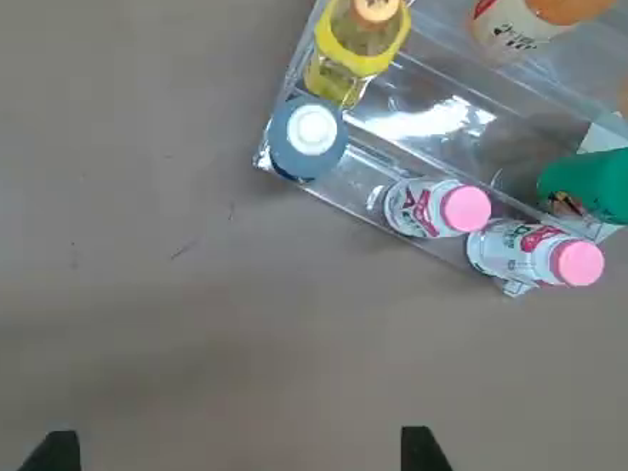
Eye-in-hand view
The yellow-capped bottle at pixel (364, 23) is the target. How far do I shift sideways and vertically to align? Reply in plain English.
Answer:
It needs 3 inches right and 7 inches up.
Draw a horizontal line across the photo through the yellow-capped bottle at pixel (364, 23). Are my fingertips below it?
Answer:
Yes.
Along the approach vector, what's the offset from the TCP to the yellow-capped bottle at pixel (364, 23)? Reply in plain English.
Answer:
8 inches from the fingertips.
